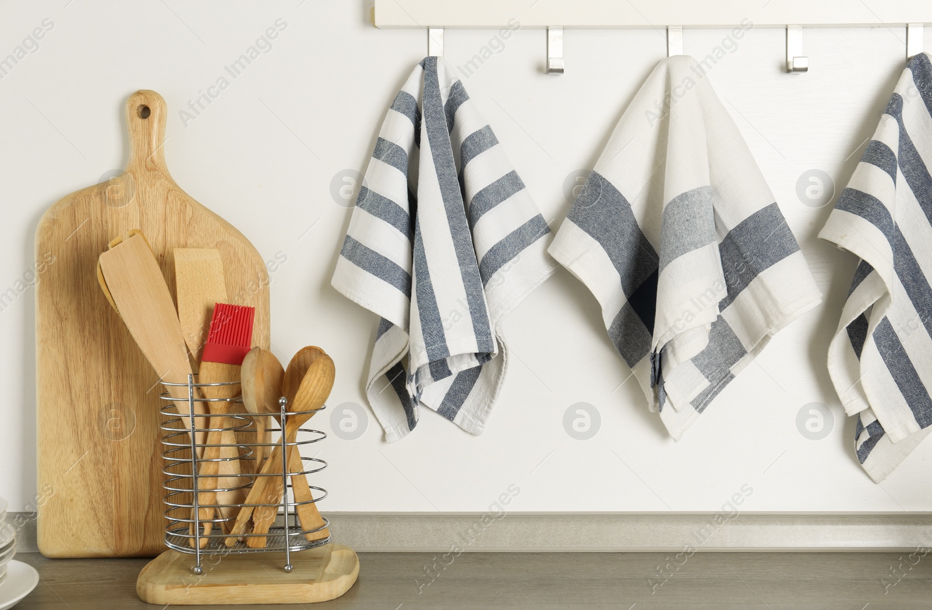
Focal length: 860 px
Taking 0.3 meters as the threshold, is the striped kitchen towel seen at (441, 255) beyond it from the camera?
yes
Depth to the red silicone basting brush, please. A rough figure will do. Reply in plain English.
That's 0.69 meters.
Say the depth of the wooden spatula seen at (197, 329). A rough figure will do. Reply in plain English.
Estimated at 0.71 meters.
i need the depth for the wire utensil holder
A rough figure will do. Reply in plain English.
0.74 meters or so.
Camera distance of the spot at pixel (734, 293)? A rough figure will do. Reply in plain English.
Roughly 0.73 meters.
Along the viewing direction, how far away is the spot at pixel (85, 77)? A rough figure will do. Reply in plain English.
Around 0.77 meters.
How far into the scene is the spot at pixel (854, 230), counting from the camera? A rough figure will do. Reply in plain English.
The spot at pixel (854, 230) sits about 0.71 meters away.
